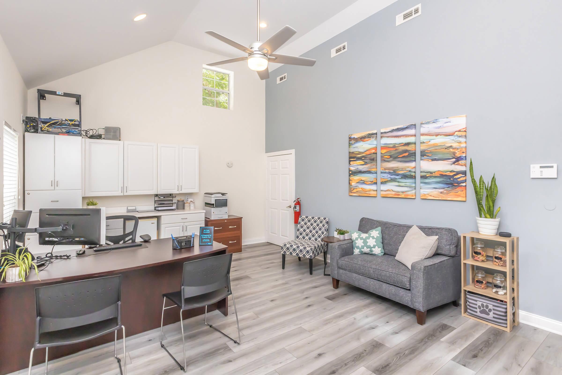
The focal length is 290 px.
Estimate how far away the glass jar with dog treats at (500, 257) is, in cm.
288.9
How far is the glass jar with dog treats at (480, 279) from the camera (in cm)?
306.6
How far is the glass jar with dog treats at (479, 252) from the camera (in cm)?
305.9
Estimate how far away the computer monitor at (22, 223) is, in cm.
243.9
